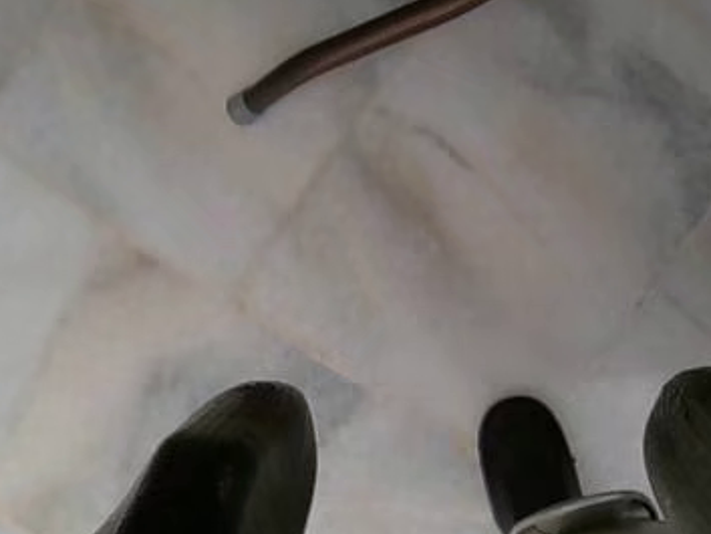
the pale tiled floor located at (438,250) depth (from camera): 67.9 centimetres
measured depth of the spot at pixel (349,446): 66.6 centimetres
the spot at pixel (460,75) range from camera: 69.8 centimetres
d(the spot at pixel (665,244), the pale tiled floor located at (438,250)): 18.4 centimetres
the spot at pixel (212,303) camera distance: 70.0 centimetres
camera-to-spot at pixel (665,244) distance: 65.0 centimetres
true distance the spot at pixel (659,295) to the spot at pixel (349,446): 27.9 centimetres
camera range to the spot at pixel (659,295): 64.5 centimetres
